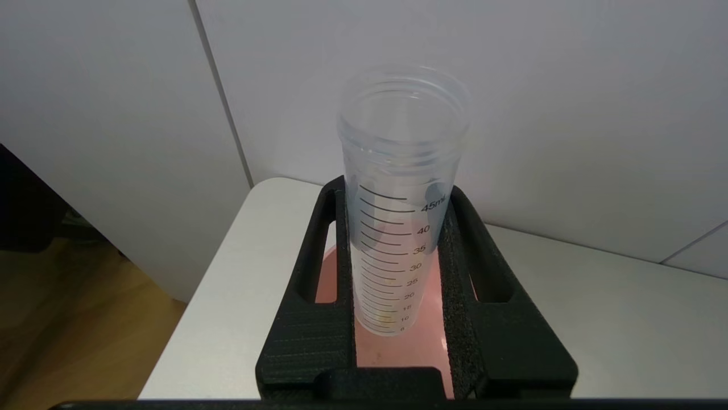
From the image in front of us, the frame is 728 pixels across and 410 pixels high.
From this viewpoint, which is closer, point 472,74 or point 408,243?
point 408,243

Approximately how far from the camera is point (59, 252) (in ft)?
3.769

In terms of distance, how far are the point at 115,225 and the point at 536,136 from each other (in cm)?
67.7

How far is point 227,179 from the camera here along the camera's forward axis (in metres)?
0.394

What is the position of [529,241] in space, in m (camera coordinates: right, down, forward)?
(0.158, 0.036, 0.340)

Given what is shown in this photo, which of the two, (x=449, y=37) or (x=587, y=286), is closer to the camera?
(x=449, y=37)

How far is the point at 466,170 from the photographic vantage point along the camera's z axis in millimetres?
298

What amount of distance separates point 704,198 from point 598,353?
13.8 centimetres

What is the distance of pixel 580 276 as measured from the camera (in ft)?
1.055

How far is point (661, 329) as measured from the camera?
297 millimetres

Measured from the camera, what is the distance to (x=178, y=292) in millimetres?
970

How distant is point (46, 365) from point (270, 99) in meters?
1.143

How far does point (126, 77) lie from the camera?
0.298 metres

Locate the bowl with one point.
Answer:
(398,355)

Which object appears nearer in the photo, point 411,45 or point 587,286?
point 411,45

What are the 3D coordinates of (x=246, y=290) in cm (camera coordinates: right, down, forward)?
(-9.6, 7.4, 30.8)

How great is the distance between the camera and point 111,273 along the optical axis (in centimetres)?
111.4

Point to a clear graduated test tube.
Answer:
(401, 142)

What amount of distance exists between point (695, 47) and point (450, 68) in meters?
0.122
